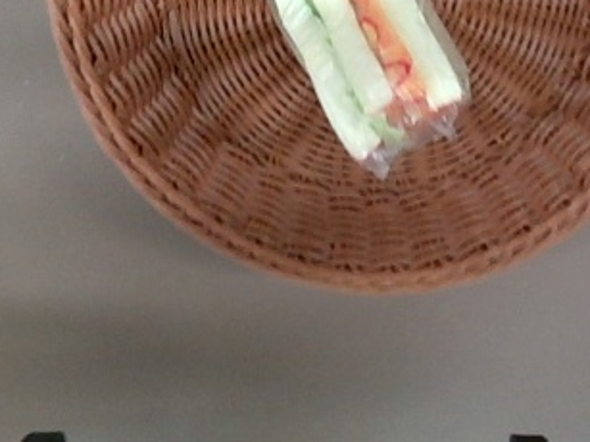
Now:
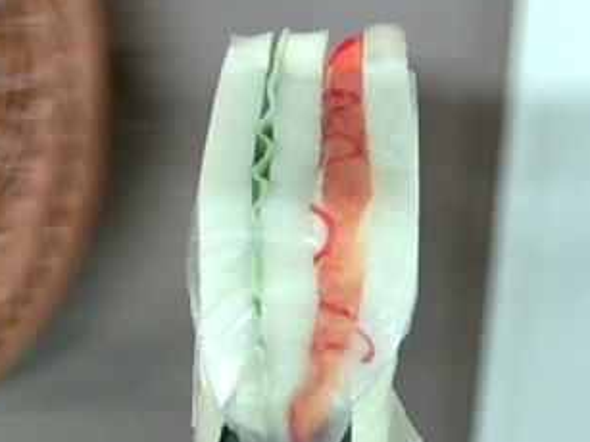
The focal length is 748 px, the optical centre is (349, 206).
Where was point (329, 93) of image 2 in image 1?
out of view
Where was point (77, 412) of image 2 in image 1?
[576, 249]
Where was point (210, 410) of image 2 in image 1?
moved
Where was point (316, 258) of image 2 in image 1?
out of view
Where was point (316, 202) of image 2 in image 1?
out of view
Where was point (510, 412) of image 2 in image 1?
out of view
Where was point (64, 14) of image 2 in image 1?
out of view
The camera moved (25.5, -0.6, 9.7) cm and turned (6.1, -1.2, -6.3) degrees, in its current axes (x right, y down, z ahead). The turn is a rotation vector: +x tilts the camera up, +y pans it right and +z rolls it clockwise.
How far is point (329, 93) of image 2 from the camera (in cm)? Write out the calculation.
In image 1: out of view, so can't triangulate
Depth ≈ 16.8 cm
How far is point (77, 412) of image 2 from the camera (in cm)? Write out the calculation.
In image 1: (576, 249)
Lens distortion: small
With the camera's turn undone = (576, 249) rotated by (-6.1, 1.2, 6.3) degrees = (586, 356)
Parallax in x = 586 - 77 = 509 px
Pixels from centre = 586 - 349 = 237 px
Depth = (focal length × move right - pixels from centre × move ahead) / parallax = (748 × 25.5 - 237 × 9.7) / 509 = (19074 - 2298.9) / 509 = 16775.1 / 509 = 33.0 cm
